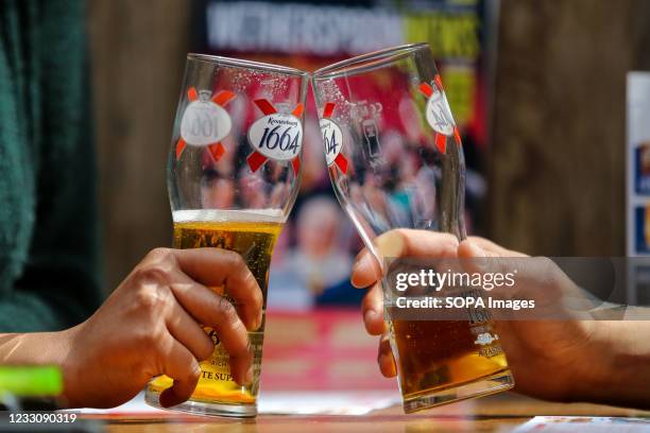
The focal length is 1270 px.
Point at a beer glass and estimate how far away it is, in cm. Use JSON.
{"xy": [408, 193], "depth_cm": 75.2}
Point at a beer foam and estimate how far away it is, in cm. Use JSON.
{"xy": [229, 215], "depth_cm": 75.9}
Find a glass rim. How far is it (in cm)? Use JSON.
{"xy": [246, 64], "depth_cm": 75.5}
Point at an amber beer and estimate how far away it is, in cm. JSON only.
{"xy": [257, 259], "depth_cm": 76.0}
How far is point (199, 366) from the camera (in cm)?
74.1
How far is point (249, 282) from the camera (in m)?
0.746
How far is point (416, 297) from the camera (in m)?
0.743
